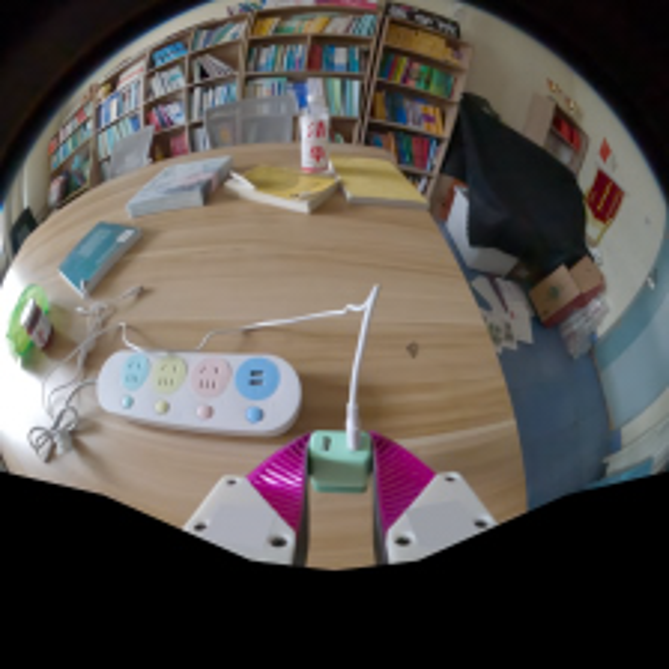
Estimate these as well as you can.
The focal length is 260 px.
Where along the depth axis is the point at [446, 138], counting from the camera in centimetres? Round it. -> Roughly 136 centimeters
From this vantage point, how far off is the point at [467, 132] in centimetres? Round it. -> Roughly 116 centimeters
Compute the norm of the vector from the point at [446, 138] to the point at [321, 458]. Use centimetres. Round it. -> Roughly 210 centimeters
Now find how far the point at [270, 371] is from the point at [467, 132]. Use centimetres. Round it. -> Roughly 191 centimeters
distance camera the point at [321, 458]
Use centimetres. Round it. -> Roughly 13 centimeters
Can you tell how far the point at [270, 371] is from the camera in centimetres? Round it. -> Roughly 23 centimeters
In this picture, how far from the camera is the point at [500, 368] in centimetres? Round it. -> Roughly 30 centimeters
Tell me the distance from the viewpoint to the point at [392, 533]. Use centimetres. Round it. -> Roughly 6 centimeters
